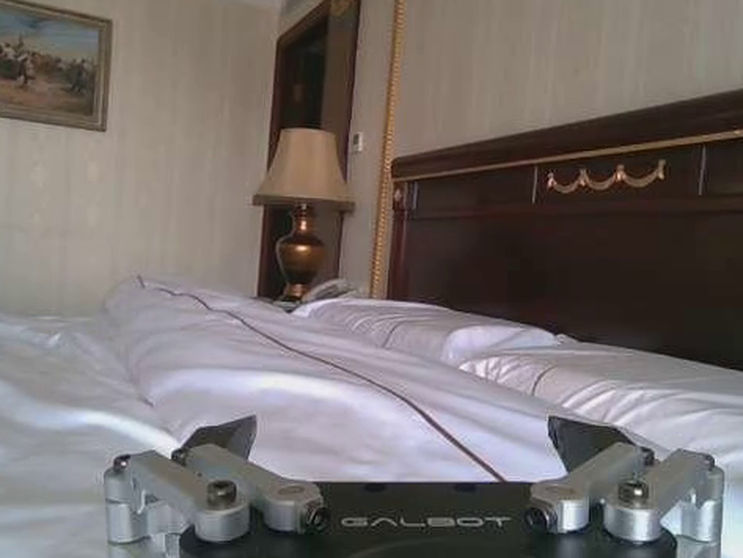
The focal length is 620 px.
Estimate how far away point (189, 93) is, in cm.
353.2
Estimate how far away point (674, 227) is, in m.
1.252
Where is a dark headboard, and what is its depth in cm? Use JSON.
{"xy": [739, 260], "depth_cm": 113.0}
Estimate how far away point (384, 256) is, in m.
2.382
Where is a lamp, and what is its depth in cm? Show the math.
Location: (303, 179)
Endpoints: (283, 129), (320, 264)
Apparent size = sqrt((320 - 283)^2 + (264 - 129)^2) = 140 px
Real size ≈ 57.7 cm
Depth = focal length * real size / apparent size = 620 * 57.7 / 140 = 255.5 cm
